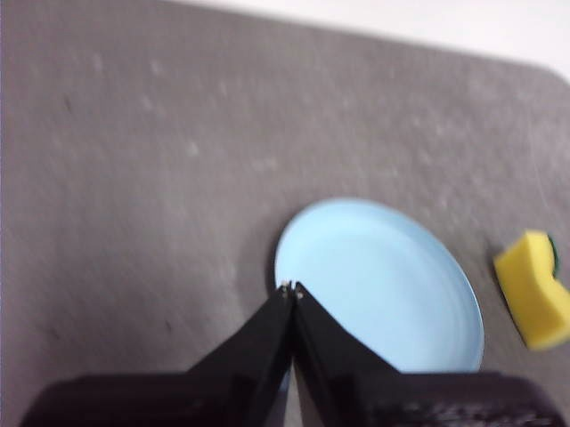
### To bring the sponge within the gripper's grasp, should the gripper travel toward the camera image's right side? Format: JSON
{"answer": "yes"}

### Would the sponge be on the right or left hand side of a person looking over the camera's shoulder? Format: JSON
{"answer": "right"}

